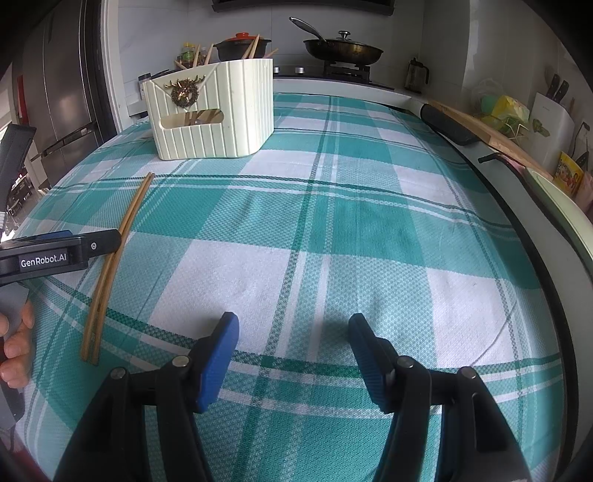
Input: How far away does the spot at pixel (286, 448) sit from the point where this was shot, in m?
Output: 0.078
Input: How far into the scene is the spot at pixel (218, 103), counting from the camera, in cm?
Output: 20.6
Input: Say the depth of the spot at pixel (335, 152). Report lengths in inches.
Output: 10.8
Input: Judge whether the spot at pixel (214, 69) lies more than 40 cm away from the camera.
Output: No
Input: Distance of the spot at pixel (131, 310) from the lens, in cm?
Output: 12.3
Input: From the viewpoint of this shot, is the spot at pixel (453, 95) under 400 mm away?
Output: No
